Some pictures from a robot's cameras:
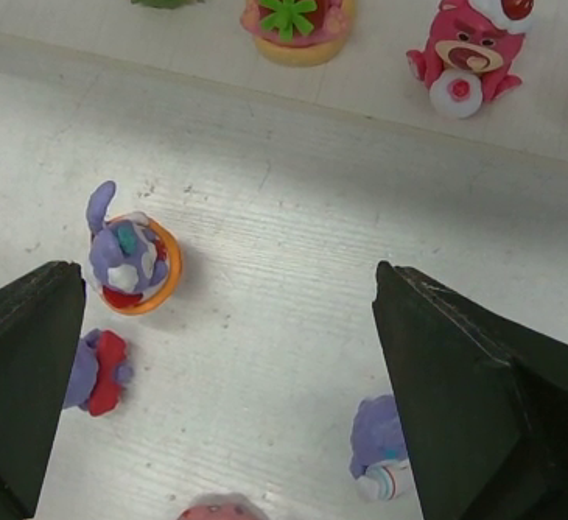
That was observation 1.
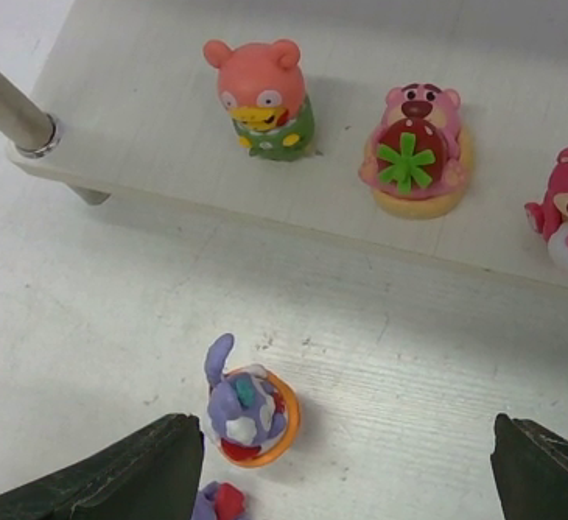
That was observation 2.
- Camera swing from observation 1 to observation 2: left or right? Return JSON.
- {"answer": "left"}
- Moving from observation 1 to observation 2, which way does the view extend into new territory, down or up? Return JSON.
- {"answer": "up"}
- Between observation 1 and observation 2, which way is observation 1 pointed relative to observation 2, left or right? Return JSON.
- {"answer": "right"}
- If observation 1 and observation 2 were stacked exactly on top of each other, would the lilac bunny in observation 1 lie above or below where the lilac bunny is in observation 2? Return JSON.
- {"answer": "above"}
